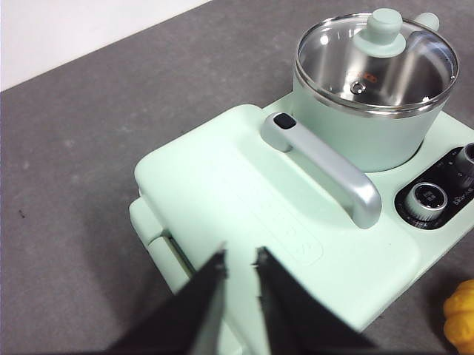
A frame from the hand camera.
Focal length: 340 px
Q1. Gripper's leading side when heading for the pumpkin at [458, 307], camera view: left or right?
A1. right

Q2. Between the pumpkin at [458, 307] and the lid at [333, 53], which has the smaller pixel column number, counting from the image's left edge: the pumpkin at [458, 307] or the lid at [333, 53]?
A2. the lid

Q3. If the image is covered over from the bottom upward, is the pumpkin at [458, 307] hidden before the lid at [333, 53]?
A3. yes

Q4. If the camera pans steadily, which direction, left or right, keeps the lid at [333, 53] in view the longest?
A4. right

